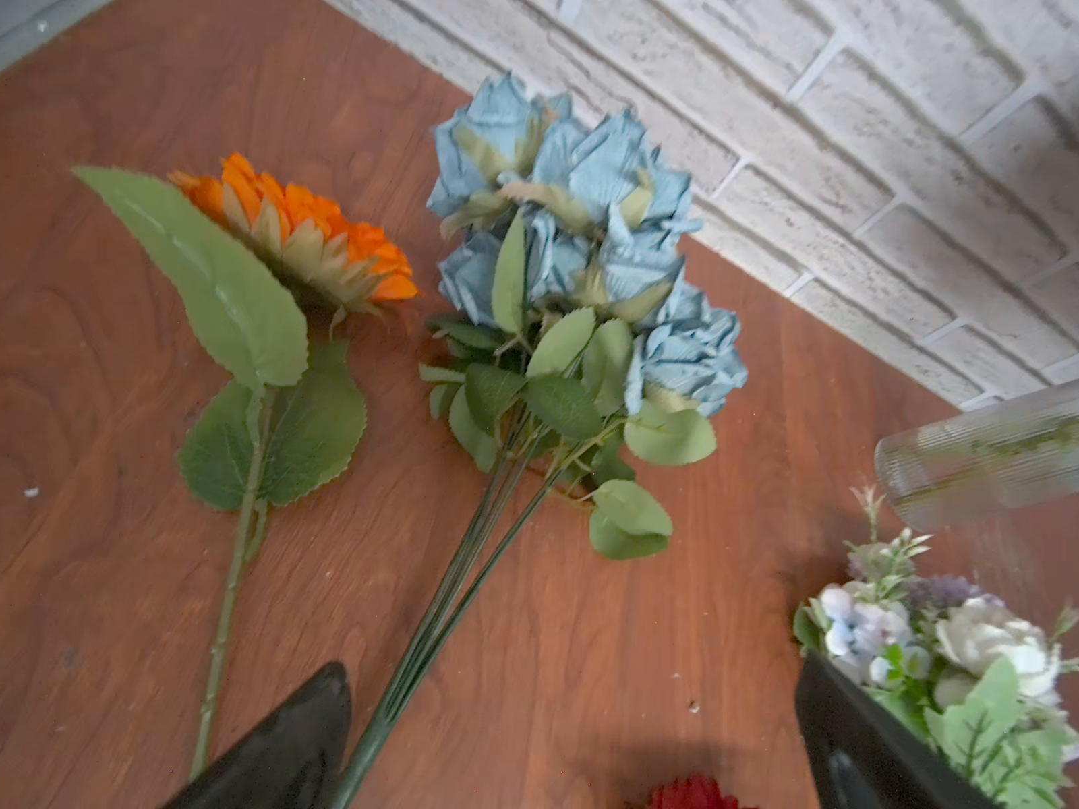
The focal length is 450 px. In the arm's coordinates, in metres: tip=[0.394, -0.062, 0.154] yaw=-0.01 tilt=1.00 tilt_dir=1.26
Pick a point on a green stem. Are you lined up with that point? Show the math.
Green stem: at (270, 394)
Spot straight below the gripper: (440, 678)
Offset right in the image ≈ -0.093 m
Offset up in the image ≈ 0.106 m
Image right, in the arm's axes = (cos(yaw), sin(yaw)) = (cos(-0.01), sin(-0.01)) = (1.000, -0.010)
Image up, in the arm's axes = (-sin(yaw), cos(yaw)) = (0.010, 1.000)
Move = offset right × image right + offset up × image up = -0.093 × (1.000, -0.010) + 0.106 × (0.010, 1.000) = (-0.092, 0.107) m
Target = tip + move = (0.394, -0.062) + (-0.092, 0.107) = (0.302, 0.045) m
Distance to move = √((-0.092)² + 0.107²) = 0.141 m
Lined up (within 0.02 m)? 0.141 ≥ 0.02, so no
